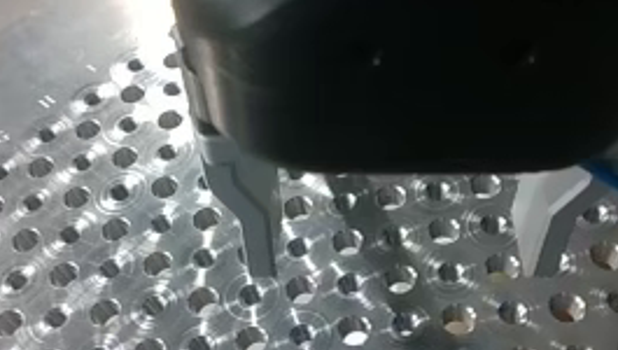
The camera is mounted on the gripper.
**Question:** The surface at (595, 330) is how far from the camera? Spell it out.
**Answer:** one hundred seventy-eight millimetres

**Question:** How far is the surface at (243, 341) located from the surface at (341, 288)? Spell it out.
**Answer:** thirty-one millimetres

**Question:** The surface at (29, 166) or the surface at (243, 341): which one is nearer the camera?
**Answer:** the surface at (243, 341)

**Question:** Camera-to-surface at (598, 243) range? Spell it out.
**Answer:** one hundred ninety-three millimetres

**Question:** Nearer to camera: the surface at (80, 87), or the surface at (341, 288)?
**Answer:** the surface at (341, 288)

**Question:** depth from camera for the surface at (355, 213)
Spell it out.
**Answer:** two hundred twelve millimetres

